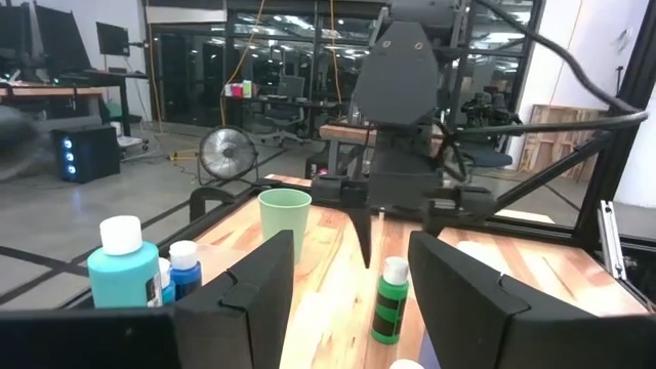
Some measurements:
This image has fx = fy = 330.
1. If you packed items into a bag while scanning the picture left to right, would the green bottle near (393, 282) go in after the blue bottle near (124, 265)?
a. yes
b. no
a
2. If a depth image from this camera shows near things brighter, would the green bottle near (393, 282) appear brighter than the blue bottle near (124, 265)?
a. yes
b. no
b
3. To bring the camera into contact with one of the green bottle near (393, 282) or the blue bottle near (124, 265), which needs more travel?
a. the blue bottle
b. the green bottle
b
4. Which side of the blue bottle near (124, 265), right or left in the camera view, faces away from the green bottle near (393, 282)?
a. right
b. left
b
